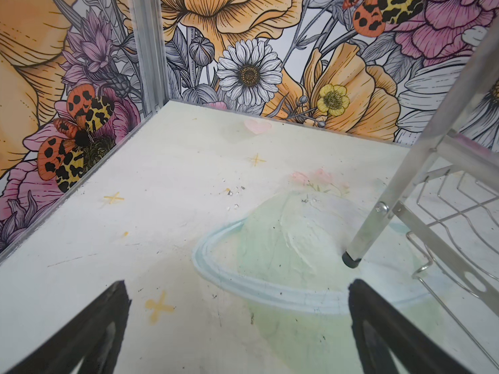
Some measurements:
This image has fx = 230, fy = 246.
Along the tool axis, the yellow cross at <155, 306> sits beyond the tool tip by 2.3 in.
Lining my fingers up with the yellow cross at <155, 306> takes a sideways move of 2.7 in to the left.
